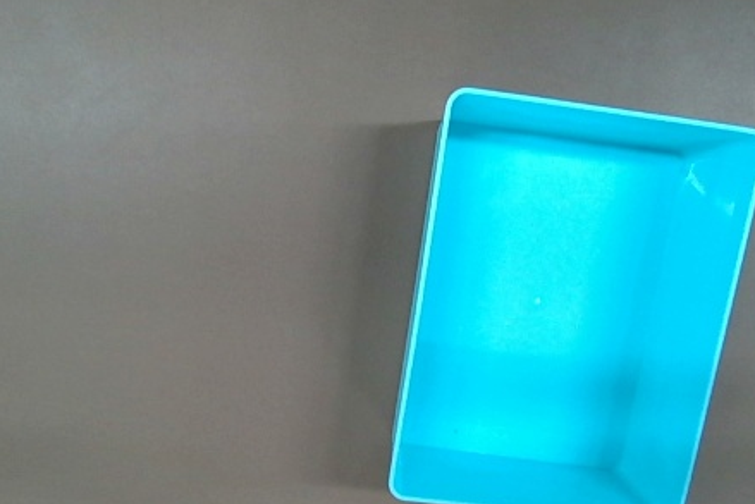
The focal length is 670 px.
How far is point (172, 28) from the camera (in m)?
0.57
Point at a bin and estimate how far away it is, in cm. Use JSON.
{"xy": [573, 305], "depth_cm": 61.5}
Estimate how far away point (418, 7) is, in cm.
56.8
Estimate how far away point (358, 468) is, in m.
0.64
